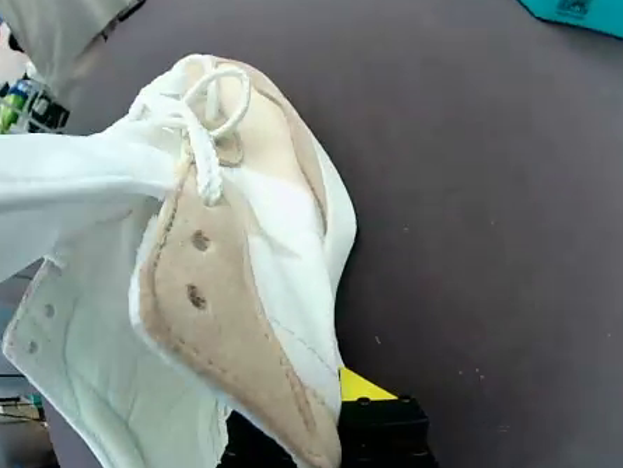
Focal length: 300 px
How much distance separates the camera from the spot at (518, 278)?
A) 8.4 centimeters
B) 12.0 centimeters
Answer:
B)
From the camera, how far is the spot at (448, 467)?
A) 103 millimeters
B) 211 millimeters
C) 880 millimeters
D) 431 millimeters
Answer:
A)
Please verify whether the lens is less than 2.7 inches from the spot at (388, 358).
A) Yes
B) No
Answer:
B)
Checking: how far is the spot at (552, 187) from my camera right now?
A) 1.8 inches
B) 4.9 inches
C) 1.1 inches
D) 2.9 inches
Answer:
B)
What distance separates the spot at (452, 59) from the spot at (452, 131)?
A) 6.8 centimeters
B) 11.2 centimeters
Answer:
A)
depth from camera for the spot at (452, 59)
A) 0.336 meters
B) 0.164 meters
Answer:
B)
